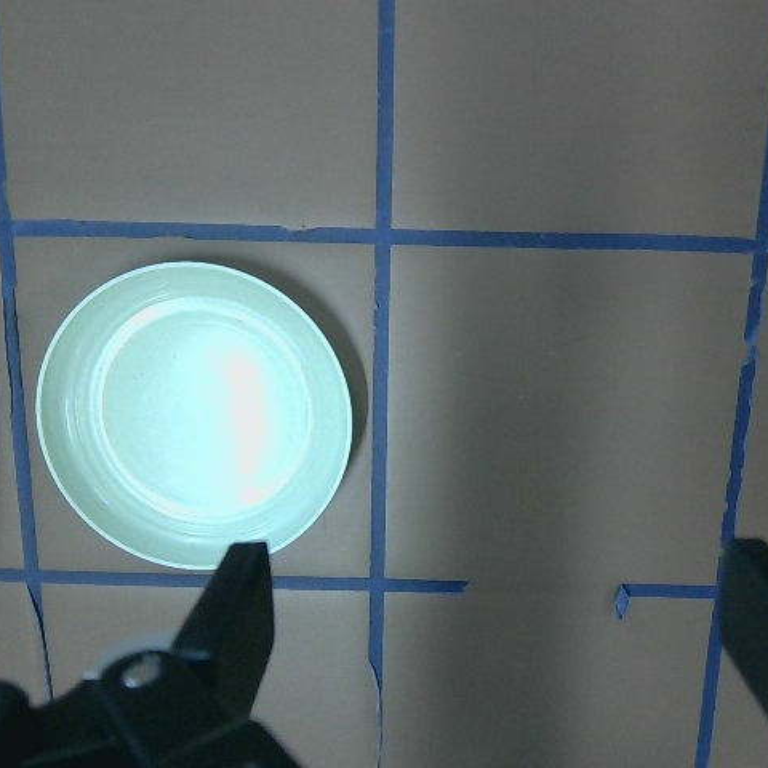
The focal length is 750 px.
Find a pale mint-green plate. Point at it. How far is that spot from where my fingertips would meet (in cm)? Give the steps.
Where the fingertips would meet: pixel (494, 562), depth ≈ 15.9 cm
Pale mint-green plate: pixel (194, 408), depth ≈ 48.9 cm
Ahead = object depth − fingertip depth = 48.9 − 15.9 = 33.0 cm
Right of the fingertips ≈ -17.2 cm
Down from the fingertips ≈ -2.0 cm
Total distance = √(ahead² + right² + down²) = √(33.0² + (-17.2)² + (-2.0)²) = 37.3 cm
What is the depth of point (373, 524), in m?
0.51
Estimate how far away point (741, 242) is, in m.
0.47
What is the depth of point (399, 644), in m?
0.53
